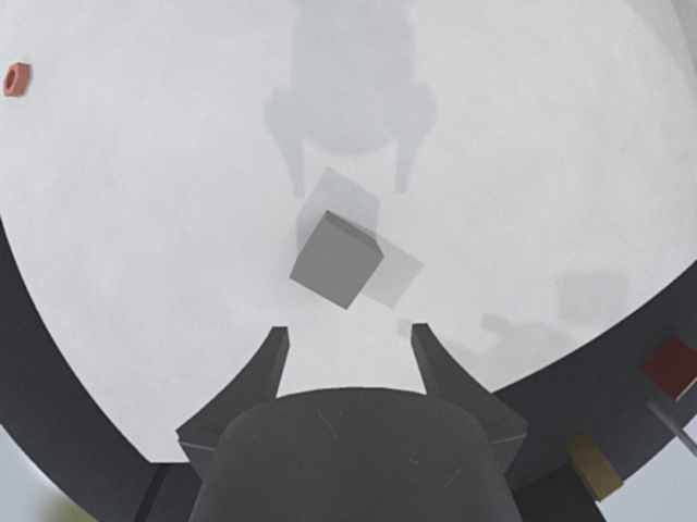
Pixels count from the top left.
Prompt: What's the depth to the cube at (337,260)?
Response: 16 centimeters

Prompt: depth from camera for the spot at pixel (582,398)
Response: 120 centimeters

Prompt: Let me know the depth of the spot at pixel (363,324).
Response: 22 centimeters

Prompt: Guess how far the spot at pixel (577,328) is from the lens.
Response: 23 centimeters

Prompt: How far off is the cube at (337,260) from the spot at pixel (142,290)?
Response: 17 centimeters

Prompt: The spot at pixel (615,125) — depth?
Response: 17 centimeters

Prompt: What distance separates the spot at pixel (646,313) from the camera?
Response: 106 centimeters

Prompt: I want to know how far the spot at pixel (32,376) is from the camera.
Response: 106 centimeters

